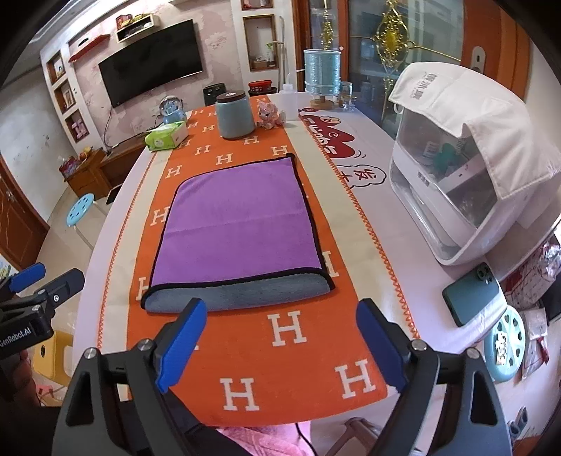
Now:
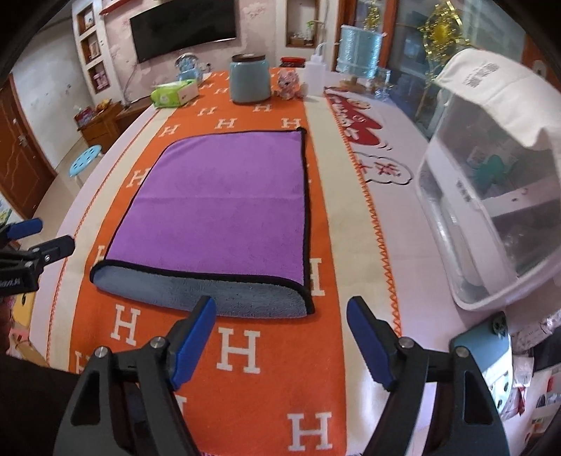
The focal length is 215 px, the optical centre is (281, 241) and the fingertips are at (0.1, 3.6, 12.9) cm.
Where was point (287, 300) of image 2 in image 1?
[314, 282]
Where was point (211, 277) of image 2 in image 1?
[254, 278]
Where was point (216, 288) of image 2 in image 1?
[260, 286]
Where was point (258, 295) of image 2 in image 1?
[293, 283]
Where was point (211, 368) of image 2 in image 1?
[268, 347]
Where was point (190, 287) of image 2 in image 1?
[240, 289]
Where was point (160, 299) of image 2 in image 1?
[216, 305]
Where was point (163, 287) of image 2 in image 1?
[216, 295]
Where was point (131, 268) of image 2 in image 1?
[182, 287]
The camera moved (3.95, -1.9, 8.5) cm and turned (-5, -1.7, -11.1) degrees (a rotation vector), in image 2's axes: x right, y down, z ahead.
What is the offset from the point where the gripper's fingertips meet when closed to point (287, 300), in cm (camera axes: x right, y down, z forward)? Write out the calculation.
Match in image 1: (314, 282)
Lens distortion: small
Corrected for the turn = (314, 282) rotated by (5, 1.7, 11.1) degrees = (313, 269)
Disparity in y = 269 - 300 = -31 px
Pixels from centre = 269 - 241 = 28 px
Depth = (focal length × move down - pixels from centre × move ahead) / disparity = (215 × (-1.9) - 28 × 8.5) / (-31) = (-408.5 - 238) / (-31) = -646.5 / (-31) = 20.9 cm
Right of the camera ≈ 0.5 cm
Down from the camera ≈ 5.9 cm
From the fingertips = (right, down, depth) - fingertips = (0.5, 5.9, 20.9) - (0.1, 3.6, 12.9) = (0.4, 2.3, 8.0) cm
Would the fingertips close on that exact spot? no
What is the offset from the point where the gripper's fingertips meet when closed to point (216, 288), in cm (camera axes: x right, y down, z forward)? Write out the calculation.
Match in image 1: (260, 286)
Lens distortion: too large to triangulate
Depth ≈ 21.5 cm
Right of the camera ≈ -6.9 cm
Down from the camera ≈ 5.0 cm
From the fingertips = (right, down, depth) - fingertips = (-6.9, 5.0, 21.5) - (0.1, 3.6, 12.9) = (-7.0, 1.4, 8.6) cm
Would the fingertips close on that exact spot? no
